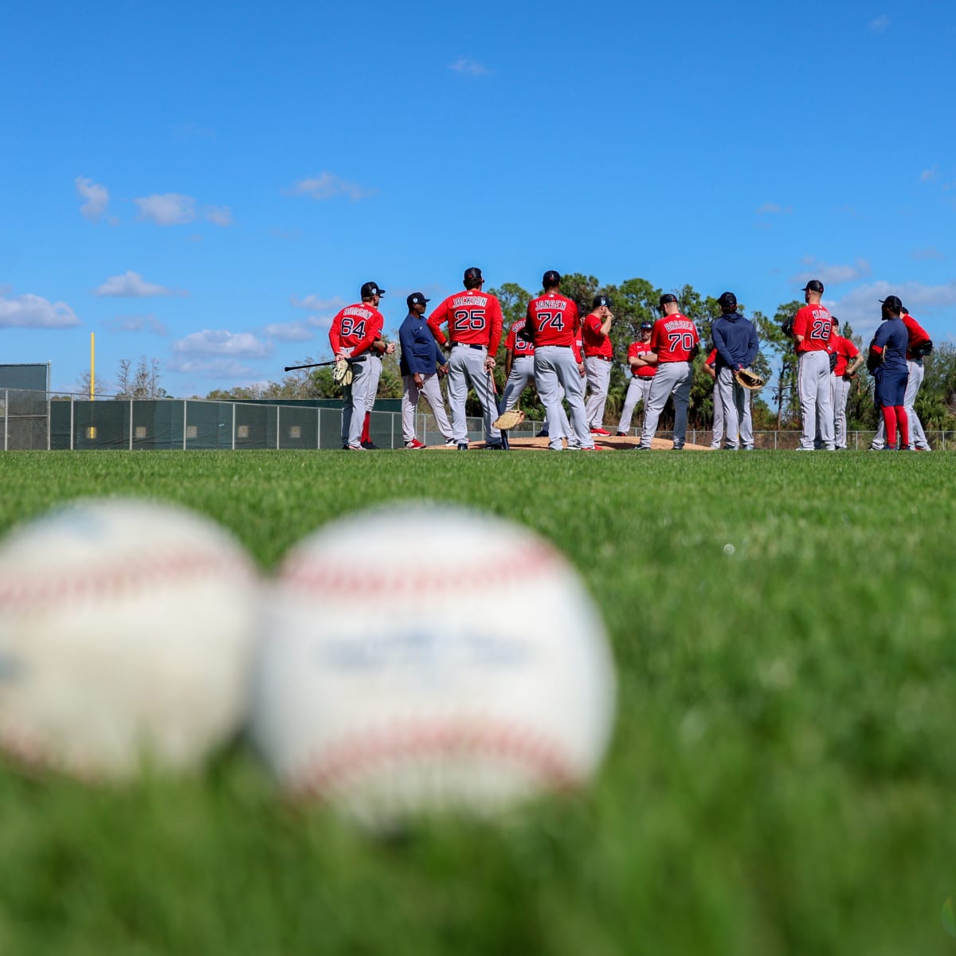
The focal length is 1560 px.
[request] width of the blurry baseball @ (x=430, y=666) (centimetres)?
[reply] 7.4 centimetres or so.
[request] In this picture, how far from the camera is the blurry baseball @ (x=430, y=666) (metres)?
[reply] The camera is 0.325 metres from the blurry baseball @ (x=430, y=666).
